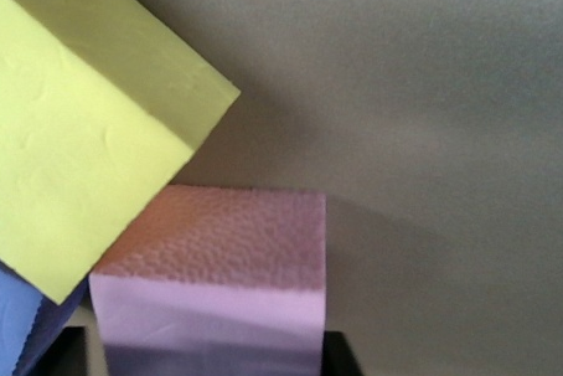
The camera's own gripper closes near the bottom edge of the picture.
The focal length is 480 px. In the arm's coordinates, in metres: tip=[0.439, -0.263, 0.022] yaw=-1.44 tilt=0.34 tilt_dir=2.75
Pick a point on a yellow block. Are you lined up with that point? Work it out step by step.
Yellow block: at (37, 156)
Spot straight below the gripper: (203, 362)
Error right in the image: about -0.028 m
Error up in the image: about 0.083 m
Image right, in the arm's axes = (cos(yaw), sin(yaw)) = (cos(-1.44), sin(-1.44)) = (0.130, -0.991)
Image up, in the arm's axes = (-sin(yaw), cos(yaw)) = (0.991, 0.130)
Move = error right * image right + error up * image up = -0.028 * (0.130, -0.991) + 0.083 * (0.991, 0.130) = (0.079, 0.039) m
Target = tip + move = (0.439, -0.263) + (0.079, 0.039) = (0.518, -0.224) m
Distance to move = sqrt(0.079^2 + 0.039^2) = 0.088 m
Lined up (within 0.02 m)? 0.088 >= 0.02, so no
